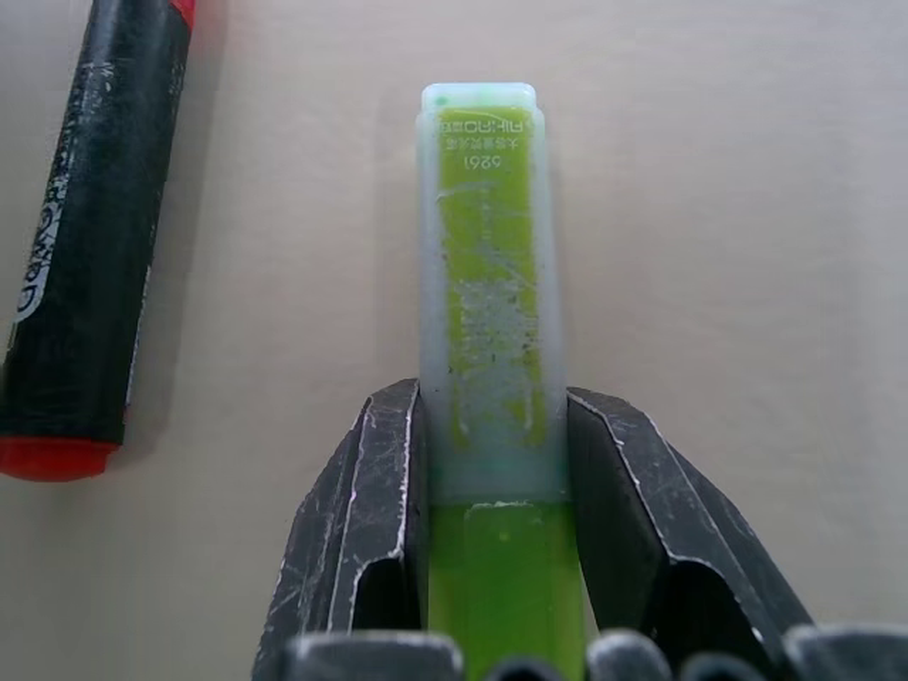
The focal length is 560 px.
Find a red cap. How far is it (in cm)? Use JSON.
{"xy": [48, 460], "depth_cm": 9.3}
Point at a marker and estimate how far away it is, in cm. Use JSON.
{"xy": [74, 339], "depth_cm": 9.5}
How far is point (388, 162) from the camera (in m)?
0.117
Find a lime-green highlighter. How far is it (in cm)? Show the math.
Position in the image: (505, 580)
Endpoints: (420, 384), (563, 379)
Apparent size = √((563 − 420)² + (384 − 379)²) = 143 px
Real size ≈ 2.3 cm
Depth = focal length × real size / apparent size = 560 × 2.3 / 143 = 9.0 cm
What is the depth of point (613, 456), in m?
0.071
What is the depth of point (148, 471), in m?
0.102
